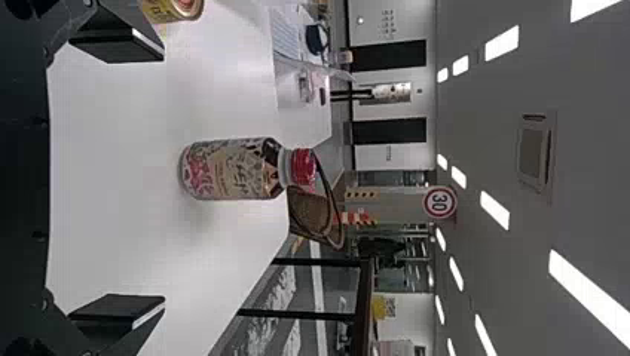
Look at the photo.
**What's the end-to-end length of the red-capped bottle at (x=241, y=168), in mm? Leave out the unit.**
134

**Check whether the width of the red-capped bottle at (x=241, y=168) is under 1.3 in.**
No

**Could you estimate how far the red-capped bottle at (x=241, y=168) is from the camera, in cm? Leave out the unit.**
31.0

